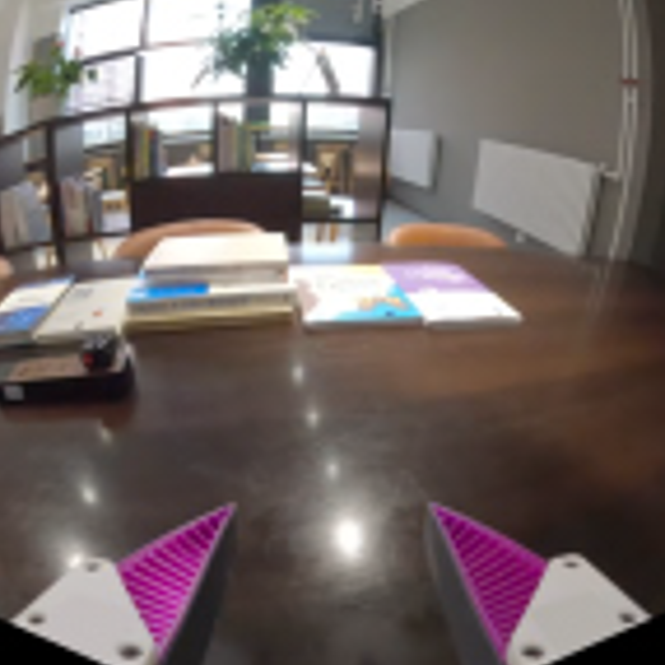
The camera sees the spot at pixel <420, 276> at a depth of 83.4 cm.
Measured point to point, the spot at pixel <420, 448> and the spot at pixel <523, 48> are 381.3 cm apart.
The photo places the spot at pixel <53, 132> at a depth of 138.7 cm.
The camera is separated from the spot at pixel <523, 48> by 261.7 cm.
distance from the spot at pixel <420, 276> to the spot at pixel <174, 351> is roughly 51.8 cm
